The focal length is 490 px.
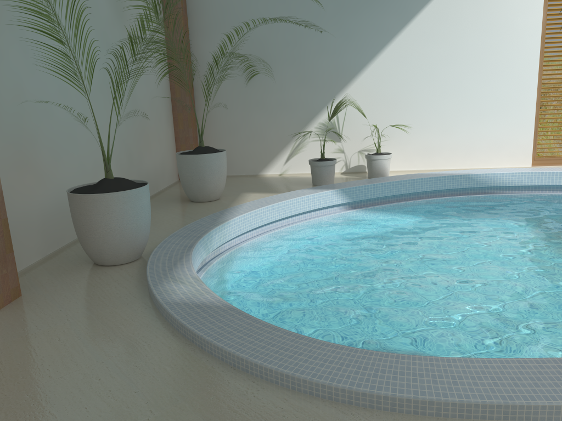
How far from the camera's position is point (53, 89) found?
452 centimetres

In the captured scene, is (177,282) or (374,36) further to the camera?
(374,36)

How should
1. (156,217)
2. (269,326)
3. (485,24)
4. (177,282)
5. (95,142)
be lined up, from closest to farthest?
1. (269,326)
2. (177,282)
3. (95,142)
4. (156,217)
5. (485,24)

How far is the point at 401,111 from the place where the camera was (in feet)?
25.5

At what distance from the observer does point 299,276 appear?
4.36 metres

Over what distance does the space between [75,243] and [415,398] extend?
12.5 feet

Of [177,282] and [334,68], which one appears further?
[334,68]

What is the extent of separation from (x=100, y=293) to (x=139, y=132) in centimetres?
346

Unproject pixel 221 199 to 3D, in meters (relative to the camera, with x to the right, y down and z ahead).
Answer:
(-0.80, -0.15, 6.53)

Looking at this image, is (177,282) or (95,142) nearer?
(177,282)

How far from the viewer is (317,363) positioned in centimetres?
232

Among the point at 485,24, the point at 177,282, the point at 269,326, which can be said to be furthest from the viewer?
the point at 485,24

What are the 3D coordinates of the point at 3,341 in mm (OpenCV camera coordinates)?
(-1634, 769, 2861)

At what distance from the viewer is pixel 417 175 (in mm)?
7182

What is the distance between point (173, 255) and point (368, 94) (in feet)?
16.1

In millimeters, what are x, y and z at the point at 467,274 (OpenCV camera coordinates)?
(1616, 558, 4209)

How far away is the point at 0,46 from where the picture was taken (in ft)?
12.5

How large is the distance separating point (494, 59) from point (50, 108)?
632 cm

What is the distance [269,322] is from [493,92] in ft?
19.4

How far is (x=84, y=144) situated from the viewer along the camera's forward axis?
506 cm

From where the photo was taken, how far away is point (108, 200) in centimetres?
383

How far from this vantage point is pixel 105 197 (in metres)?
3.81

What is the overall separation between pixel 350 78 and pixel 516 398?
642 centimetres
